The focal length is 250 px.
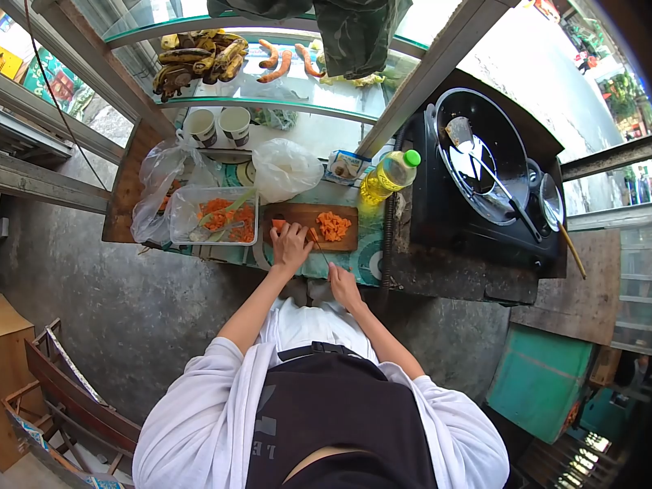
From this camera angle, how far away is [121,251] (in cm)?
122.7

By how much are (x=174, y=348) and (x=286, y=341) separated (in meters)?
1.273

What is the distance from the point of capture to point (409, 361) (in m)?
0.411

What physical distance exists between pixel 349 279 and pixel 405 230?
23.3 centimetres

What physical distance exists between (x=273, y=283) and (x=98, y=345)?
178.0 cm

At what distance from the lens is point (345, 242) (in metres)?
0.625

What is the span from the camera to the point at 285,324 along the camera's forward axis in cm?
44.3

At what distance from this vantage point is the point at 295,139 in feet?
1.968

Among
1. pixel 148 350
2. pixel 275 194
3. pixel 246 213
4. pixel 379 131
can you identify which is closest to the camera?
pixel 379 131

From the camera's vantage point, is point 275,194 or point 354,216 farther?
point 354,216

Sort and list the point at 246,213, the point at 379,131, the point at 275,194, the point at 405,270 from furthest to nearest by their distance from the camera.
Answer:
the point at 405,270, the point at 246,213, the point at 275,194, the point at 379,131

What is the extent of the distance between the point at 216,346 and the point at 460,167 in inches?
95.57

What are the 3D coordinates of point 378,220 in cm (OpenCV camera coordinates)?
(14.1, -6.5, 66.2)

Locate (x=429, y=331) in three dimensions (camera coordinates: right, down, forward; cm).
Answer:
(71.5, 57.2, 152.2)

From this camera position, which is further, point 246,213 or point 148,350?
point 148,350

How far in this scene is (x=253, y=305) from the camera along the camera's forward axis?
0.429 meters

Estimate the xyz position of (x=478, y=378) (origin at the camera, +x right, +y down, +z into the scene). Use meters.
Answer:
(1.360, 1.118, 1.631)

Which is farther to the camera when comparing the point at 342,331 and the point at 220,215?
the point at 220,215

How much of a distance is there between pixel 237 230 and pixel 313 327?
0.313m

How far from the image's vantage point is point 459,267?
693mm

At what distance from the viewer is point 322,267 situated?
63.4 cm

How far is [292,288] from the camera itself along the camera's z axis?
4.169 feet

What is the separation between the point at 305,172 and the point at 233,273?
3.312 feet
